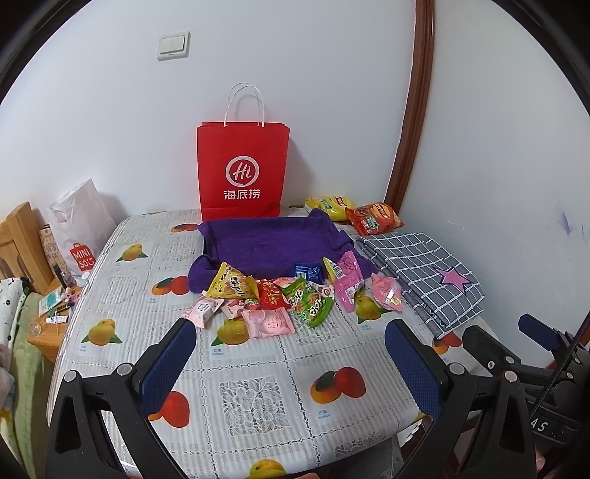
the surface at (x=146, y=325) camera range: 31.3 cm
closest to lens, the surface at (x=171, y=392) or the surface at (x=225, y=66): The surface at (x=171, y=392)
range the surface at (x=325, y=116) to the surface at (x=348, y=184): 26.8 cm
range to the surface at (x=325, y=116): 59.9 cm
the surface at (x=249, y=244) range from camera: 53.1 cm
